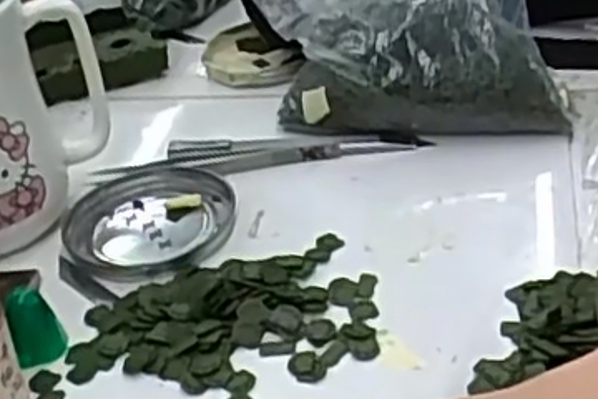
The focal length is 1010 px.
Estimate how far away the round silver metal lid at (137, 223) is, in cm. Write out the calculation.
Endpoints: (61, 244), (236, 200)
Real size ≈ 8.5 cm
Apparent size = √((236 − 61)² + (244 − 200)²) = 180 px
Distance from the camera = focal length × real size ÷ apparent size = 1010 × 8.5 ÷ 180 = 47.7 cm
